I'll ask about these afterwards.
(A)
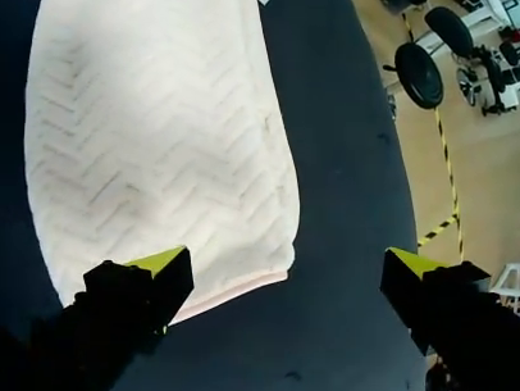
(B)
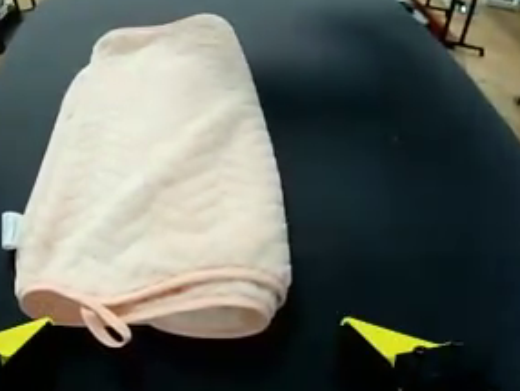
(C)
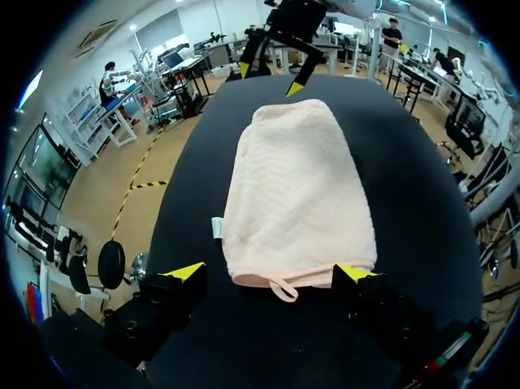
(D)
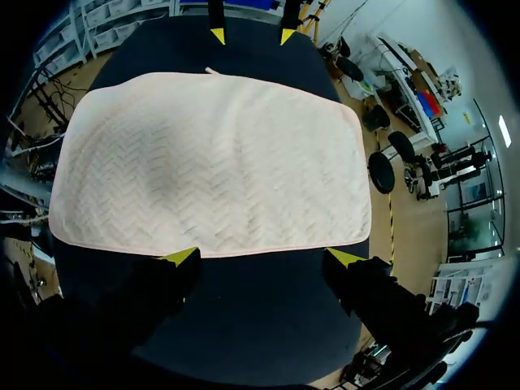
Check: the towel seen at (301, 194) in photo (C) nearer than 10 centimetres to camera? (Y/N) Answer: N
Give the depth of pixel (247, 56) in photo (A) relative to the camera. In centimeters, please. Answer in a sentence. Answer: Measured from the camera, pixel (247, 56) in photo (A) is 21.1 centimetres away.
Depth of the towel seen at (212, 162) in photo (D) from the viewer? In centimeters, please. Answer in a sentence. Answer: The scene depth at the towel seen at (212, 162) in photo (D) is 25.3 centimetres.
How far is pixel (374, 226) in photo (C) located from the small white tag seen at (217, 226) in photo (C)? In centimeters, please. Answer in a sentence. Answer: Measured point to point, pixel (374, 226) in photo (C) and the small white tag seen at (217, 226) in photo (C) are 23.5 centimetres apart.
